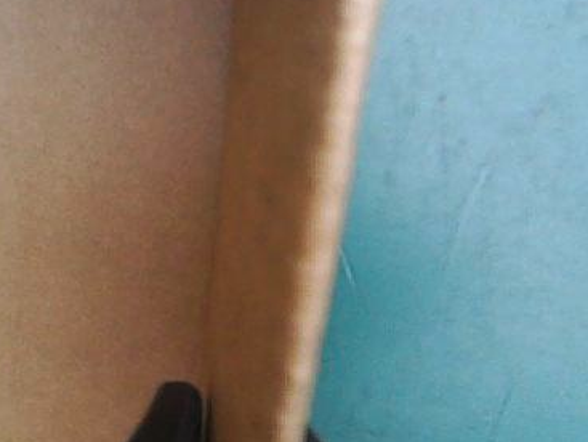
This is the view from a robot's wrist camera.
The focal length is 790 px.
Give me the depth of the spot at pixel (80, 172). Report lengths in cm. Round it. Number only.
17
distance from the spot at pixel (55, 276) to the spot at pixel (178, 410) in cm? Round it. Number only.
7
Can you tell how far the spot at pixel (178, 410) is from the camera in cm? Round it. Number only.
11
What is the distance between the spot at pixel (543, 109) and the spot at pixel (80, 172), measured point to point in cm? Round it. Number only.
10
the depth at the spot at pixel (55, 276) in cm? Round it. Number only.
17
